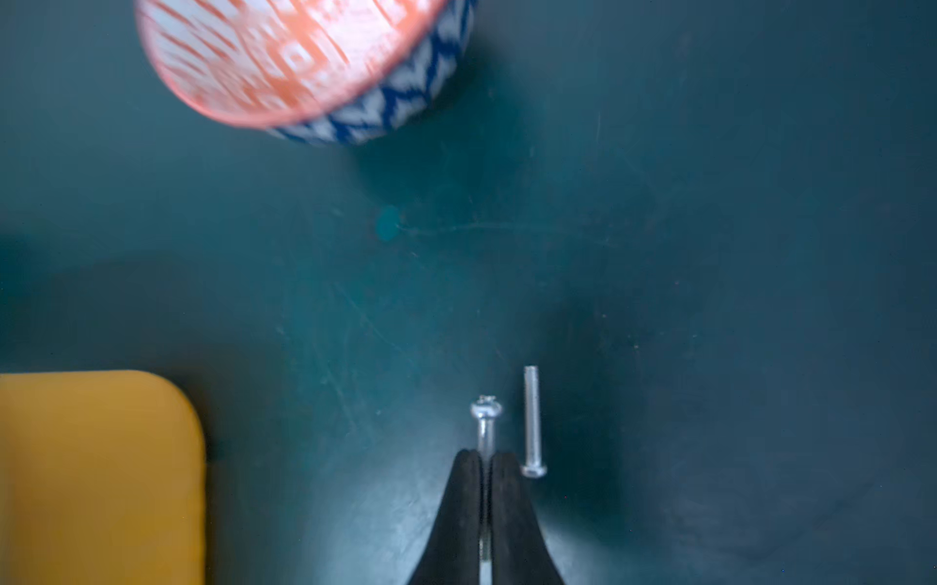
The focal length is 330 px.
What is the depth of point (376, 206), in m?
0.144
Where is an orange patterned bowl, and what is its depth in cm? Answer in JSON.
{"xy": [307, 69], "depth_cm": 13.7}
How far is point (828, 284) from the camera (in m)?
0.103
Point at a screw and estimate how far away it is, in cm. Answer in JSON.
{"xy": [535, 470], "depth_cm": 11.5}
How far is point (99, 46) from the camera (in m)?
0.205
